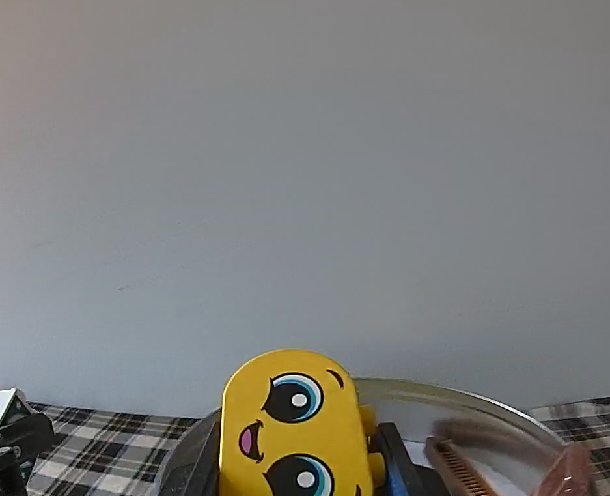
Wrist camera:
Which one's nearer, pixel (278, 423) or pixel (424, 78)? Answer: Pixel (278, 423).
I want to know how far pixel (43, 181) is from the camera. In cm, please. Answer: ~36.9 cm.
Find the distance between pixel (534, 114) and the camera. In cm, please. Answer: ~33.9 cm.
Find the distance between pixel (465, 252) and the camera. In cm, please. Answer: ~35.7 cm.
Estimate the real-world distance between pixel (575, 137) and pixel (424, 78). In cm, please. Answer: ~16.9 cm.
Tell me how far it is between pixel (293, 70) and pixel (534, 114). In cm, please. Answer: ~23.4 cm.
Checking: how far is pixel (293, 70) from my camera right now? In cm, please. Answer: ~34.5 cm.
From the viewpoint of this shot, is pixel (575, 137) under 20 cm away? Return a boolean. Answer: False
